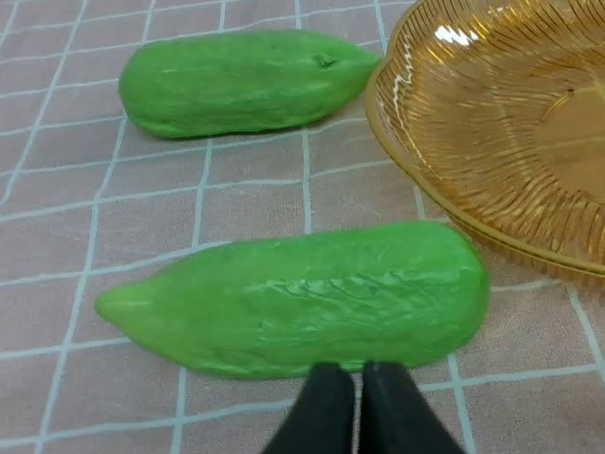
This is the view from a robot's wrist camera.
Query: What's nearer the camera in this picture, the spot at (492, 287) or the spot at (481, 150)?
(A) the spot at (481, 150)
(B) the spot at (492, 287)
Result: B
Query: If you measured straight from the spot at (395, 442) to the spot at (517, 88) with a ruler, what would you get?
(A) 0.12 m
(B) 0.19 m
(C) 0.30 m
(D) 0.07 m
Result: C
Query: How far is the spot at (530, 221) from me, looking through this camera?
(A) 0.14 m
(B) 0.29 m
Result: B
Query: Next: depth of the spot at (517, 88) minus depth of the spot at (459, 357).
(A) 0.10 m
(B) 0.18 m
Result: A
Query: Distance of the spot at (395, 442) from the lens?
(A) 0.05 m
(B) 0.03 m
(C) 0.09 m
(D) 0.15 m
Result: C
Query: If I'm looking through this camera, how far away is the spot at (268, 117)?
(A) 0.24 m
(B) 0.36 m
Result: B
